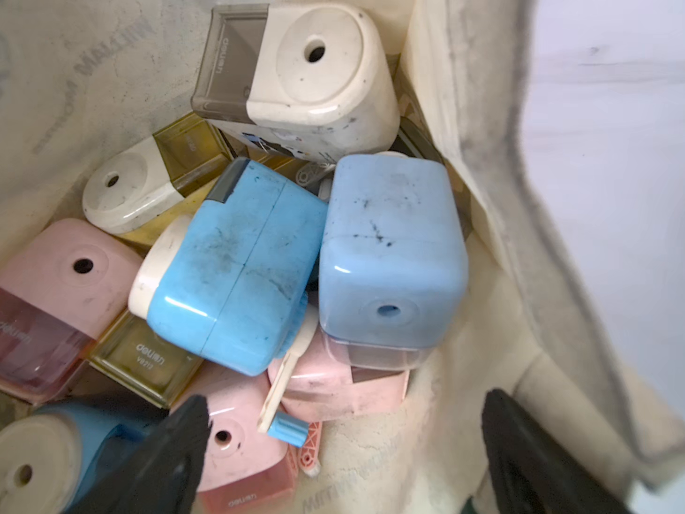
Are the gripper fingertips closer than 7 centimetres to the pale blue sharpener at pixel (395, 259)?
yes
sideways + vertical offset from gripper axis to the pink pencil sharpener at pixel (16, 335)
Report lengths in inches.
The sideways and vertical offset from the gripper's axis to the pink pencil sharpener at pixel (16, 335) is 6.3 inches left and 0.8 inches down.
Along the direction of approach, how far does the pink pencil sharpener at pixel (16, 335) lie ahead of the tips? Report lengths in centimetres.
The along-axis distance from the fingertips to the pink pencil sharpener at pixel (16, 335) works out to 5.3 centimetres.
